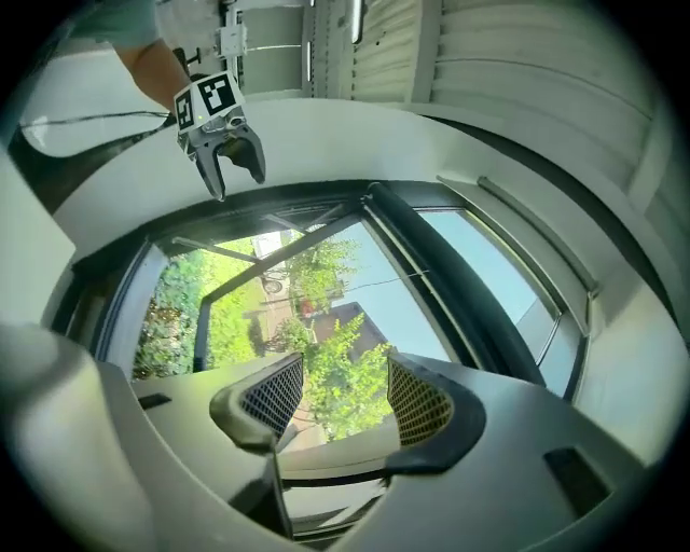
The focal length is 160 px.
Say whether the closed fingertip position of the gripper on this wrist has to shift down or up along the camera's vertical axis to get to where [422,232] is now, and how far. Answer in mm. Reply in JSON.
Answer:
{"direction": "up", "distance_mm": 155}

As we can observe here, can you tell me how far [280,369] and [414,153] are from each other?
688 millimetres

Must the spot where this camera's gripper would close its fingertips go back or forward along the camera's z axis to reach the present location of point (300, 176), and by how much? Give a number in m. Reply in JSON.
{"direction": "forward", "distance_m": 0.335}

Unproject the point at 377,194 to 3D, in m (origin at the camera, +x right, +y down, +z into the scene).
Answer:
(0.111, -0.257, 0.497)

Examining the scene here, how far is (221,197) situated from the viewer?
210 mm

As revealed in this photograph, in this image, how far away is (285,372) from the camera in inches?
3.39

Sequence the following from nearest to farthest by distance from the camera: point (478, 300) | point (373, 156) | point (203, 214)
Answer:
point (478, 300), point (203, 214), point (373, 156)

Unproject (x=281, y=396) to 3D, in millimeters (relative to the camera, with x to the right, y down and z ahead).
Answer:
(-37, 73, 80)

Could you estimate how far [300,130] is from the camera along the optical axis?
0.342 meters

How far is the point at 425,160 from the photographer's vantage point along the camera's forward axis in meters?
0.510

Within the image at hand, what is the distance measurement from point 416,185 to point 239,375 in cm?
75.5

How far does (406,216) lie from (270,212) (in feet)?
1.306

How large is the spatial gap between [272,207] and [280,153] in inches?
6.06

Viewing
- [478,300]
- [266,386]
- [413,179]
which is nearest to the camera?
[266,386]

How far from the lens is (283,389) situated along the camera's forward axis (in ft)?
0.268

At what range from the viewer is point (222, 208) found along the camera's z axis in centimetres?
39.3

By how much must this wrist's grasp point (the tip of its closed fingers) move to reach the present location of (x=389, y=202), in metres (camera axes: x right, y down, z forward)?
(0.147, -0.271, 0.361)

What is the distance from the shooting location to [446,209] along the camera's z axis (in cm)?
75.5

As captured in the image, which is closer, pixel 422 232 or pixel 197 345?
pixel 422 232

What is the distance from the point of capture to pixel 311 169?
437 mm

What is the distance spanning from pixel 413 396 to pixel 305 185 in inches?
21.14

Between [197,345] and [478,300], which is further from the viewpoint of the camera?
[197,345]

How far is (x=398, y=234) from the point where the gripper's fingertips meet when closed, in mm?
375

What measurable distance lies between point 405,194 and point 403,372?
0.690 meters

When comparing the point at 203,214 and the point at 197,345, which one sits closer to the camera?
the point at 203,214

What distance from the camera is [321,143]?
1.267 ft

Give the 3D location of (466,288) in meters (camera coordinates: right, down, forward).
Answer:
(0.236, 0.029, 0.273)
